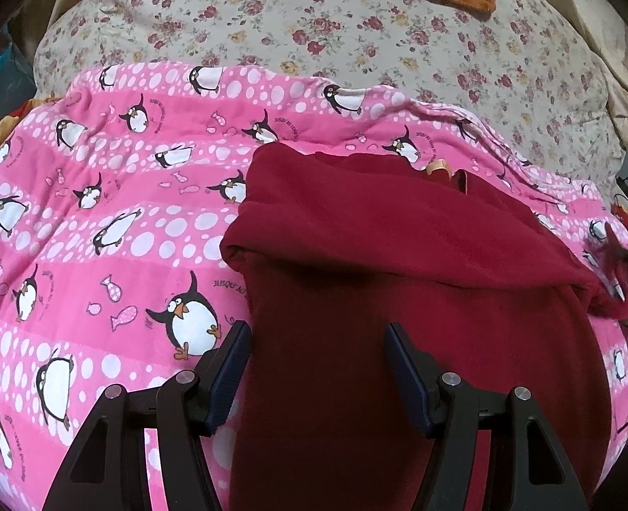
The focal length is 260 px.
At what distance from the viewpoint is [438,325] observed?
139mm

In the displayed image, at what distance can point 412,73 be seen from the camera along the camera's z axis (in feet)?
0.975

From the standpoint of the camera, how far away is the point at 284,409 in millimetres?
102

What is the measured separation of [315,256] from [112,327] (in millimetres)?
138

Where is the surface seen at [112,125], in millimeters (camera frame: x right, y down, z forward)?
(-285, -188, 254)

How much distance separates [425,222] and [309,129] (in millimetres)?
208

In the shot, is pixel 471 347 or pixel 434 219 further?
pixel 434 219

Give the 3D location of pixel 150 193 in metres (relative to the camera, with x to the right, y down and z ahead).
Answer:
(-0.159, -0.062, 0.214)

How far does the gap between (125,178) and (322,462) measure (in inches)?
12.95

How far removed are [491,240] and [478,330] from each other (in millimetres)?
80

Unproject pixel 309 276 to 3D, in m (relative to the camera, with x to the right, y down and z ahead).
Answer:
(-0.003, 0.012, 0.151)

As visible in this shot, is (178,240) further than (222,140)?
No

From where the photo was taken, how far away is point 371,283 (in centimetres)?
15.0

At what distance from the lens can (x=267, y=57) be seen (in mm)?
285

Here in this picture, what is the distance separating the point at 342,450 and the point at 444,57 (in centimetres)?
48.0

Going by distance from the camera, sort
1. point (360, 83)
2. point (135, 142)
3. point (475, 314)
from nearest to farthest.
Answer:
point (475, 314) → point (135, 142) → point (360, 83)

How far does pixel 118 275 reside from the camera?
148 mm

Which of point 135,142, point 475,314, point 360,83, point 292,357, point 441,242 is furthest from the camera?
point 360,83

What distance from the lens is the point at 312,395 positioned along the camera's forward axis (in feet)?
0.353

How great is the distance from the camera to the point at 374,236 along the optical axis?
166 mm

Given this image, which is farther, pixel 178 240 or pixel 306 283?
pixel 178 240

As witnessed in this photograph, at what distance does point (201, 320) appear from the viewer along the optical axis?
14.0 centimetres

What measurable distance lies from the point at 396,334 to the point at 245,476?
9.3cm
